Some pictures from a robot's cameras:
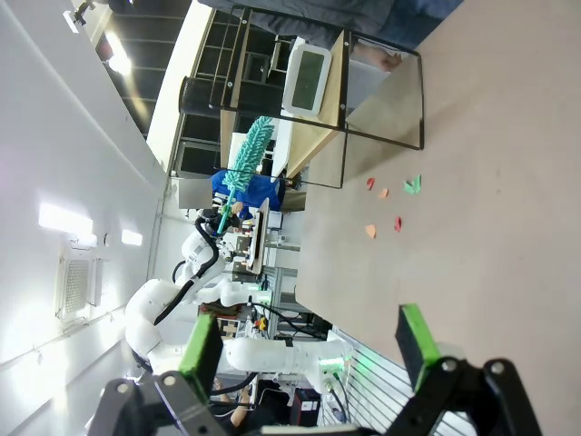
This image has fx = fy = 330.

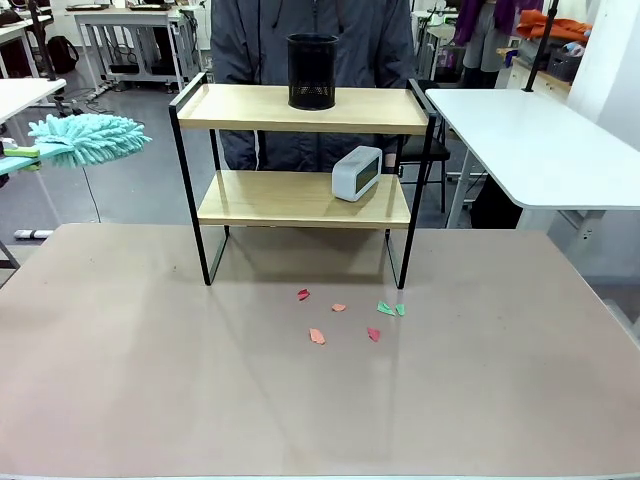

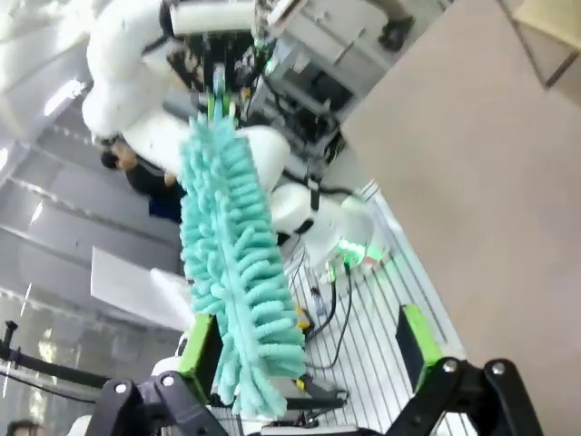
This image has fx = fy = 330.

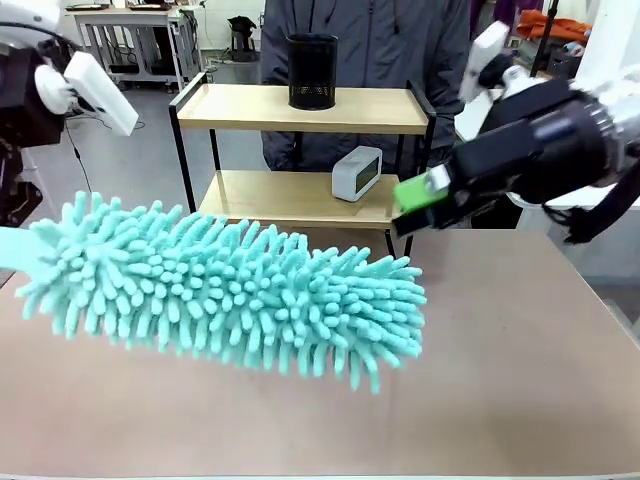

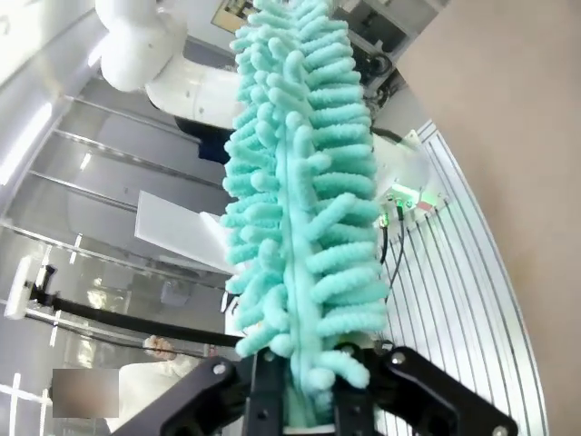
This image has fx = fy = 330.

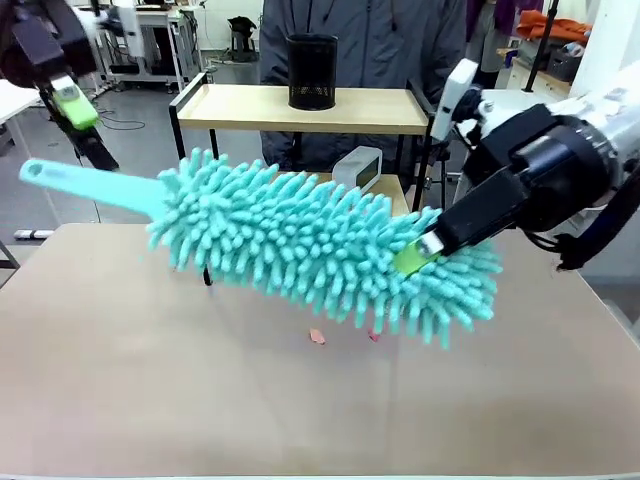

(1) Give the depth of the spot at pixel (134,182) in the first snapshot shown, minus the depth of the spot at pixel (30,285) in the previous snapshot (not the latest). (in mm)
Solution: 3873 mm
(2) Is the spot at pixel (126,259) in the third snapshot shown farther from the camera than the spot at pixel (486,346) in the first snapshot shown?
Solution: yes
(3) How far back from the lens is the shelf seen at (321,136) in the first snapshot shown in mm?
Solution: approx. 573 mm
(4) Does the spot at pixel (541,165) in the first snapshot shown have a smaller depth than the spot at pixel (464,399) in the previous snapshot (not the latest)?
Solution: no
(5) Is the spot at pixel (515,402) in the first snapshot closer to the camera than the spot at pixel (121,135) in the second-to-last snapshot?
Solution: yes
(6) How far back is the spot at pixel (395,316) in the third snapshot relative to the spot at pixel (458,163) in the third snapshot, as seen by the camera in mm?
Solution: approx. 158 mm
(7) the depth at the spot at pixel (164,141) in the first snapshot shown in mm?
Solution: approx. 5412 mm
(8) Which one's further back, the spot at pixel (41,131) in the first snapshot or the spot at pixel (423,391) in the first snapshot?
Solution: the spot at pixel (41,131) in the first snapshot
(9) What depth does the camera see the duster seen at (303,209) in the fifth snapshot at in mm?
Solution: approx. 115 mm
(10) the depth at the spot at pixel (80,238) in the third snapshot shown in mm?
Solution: approx. 2627 mm
